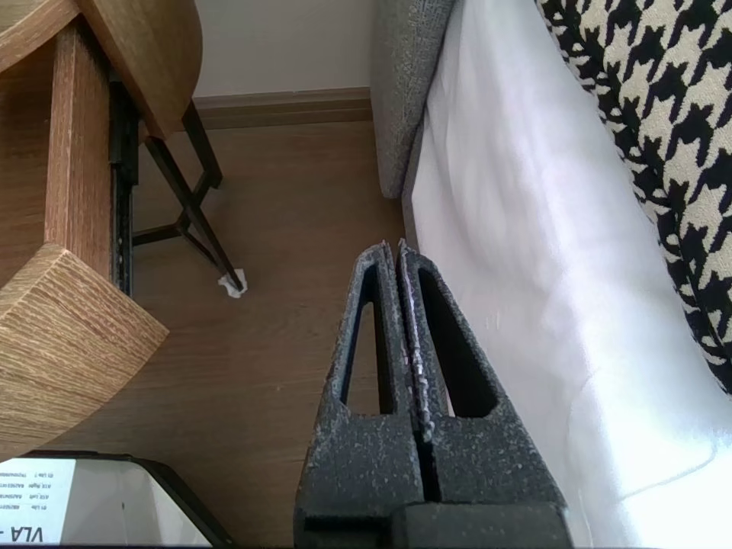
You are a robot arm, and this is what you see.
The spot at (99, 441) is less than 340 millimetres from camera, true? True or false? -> False.
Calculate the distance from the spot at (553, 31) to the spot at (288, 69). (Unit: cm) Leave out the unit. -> 79.4
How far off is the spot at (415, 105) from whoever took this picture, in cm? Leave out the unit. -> 56.9
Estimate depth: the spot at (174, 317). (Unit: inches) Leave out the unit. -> 32.8
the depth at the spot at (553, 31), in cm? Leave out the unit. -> 26.2
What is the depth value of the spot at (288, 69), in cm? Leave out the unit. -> 95.9
